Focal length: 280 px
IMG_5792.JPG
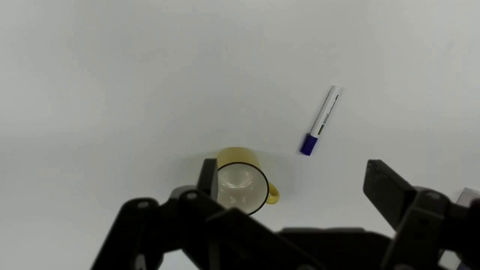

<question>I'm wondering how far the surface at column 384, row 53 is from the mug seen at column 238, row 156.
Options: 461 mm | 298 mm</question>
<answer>298 mm</answer>
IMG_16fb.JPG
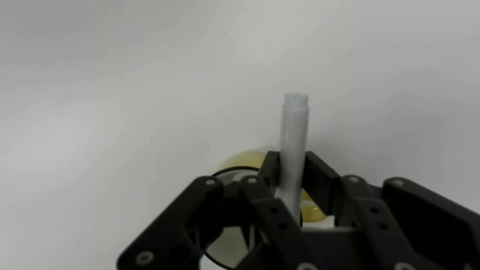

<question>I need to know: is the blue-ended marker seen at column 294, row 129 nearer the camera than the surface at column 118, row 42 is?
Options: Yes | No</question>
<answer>Yes</answer>
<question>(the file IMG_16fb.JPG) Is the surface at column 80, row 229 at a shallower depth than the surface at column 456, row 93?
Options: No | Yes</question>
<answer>No</answer>
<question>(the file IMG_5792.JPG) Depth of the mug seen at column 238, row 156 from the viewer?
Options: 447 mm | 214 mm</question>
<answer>447 mm</answer>
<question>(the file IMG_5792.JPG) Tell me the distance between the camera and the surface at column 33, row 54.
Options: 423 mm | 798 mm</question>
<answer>423 mm</answer>
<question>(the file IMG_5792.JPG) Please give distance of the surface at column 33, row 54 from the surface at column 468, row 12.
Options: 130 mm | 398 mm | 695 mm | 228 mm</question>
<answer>695 mm</answer>
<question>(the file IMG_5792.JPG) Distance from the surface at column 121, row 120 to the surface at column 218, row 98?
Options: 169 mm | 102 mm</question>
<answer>169 mm</answer>
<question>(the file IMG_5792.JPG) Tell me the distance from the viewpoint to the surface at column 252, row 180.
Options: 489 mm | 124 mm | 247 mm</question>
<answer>489 mm</answer>
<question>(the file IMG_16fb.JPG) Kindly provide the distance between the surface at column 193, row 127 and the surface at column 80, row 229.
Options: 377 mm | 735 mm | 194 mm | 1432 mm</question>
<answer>194 mm</answer>
